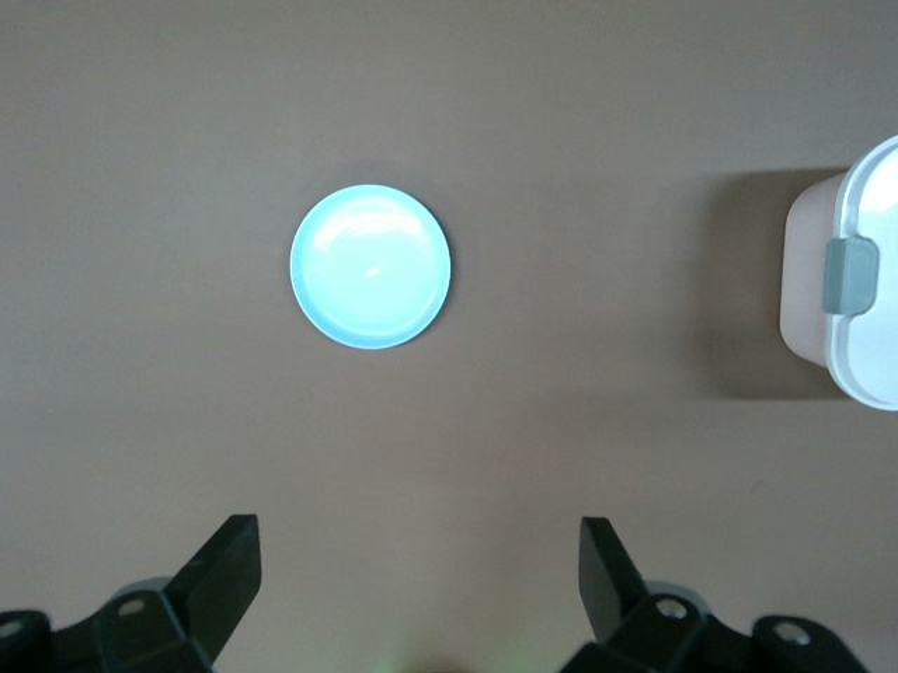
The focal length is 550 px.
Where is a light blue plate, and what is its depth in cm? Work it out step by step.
Pixel: (369, 255)
Edge pixels: (370, 185), (370, 348)
Size in pixels = 348 - 185 = 163 px
Physical size ≈ 18.5 cm
Depth = focal length * physical size / size in pixels = 550 * 18.5 / 163 = 62.4 cm
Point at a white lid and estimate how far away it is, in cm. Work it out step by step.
Pixel: (862, 255)
Edge pixels: (861, 159), (861, 401)
Size in pixels = 401 - 159 = 242 px
Physical size ≈ 20.9 cm
Depth = focal length * physical size / size in pixels = 550 * 20.9 / 242 = 47.5 cm
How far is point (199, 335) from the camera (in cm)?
66.3
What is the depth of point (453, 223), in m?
0.624
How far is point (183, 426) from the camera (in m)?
0.682
